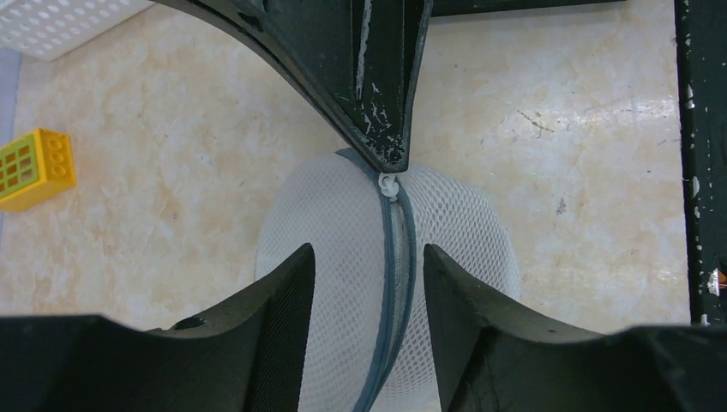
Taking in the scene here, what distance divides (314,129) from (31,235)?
38.1cm

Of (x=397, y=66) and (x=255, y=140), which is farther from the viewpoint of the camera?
(x=255, y=140)

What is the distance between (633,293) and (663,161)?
0.316 feet

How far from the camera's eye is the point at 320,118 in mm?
343

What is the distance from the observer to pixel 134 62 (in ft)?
1.370

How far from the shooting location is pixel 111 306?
39.3 cm

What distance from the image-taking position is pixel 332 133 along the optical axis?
338 mm

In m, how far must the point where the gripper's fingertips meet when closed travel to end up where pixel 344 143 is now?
0.200

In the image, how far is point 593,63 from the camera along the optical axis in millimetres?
282

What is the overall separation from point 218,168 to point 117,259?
15.7 cm

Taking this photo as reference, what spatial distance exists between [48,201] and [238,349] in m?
0.518

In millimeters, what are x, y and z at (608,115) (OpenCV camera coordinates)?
(179, -68, 276)

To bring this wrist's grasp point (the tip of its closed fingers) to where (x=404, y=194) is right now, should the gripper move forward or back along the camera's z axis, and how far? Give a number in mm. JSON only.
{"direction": "forward", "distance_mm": 30}

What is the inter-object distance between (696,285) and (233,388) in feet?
1.019

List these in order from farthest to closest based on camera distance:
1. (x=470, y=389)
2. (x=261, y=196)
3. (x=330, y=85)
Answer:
(x=261, y=196), (x=330, y=85), (x=470, y=389)

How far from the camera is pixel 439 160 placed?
30.8cm

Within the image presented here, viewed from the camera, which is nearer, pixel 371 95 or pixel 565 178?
pixel 371 95

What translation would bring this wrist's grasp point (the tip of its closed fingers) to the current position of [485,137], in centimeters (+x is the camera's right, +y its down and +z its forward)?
(9.4, -7.4, 15.0)

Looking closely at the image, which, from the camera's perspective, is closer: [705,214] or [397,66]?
[397,66]

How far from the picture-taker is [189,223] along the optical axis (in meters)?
0.374

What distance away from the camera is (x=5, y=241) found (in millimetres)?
450

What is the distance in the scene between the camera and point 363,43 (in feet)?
0.436

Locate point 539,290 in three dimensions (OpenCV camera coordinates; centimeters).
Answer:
(12.8, 6.4, 27.8)

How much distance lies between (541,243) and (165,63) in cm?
41.9

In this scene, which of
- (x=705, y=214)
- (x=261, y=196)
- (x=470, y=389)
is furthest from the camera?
(x=261, y=196)

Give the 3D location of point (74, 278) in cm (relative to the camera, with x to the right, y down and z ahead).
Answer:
(-33.3, 8.2, 41.2)

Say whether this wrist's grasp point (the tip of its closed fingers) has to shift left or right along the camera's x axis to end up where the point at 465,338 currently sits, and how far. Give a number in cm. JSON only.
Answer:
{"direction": "right", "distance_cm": 2.2}
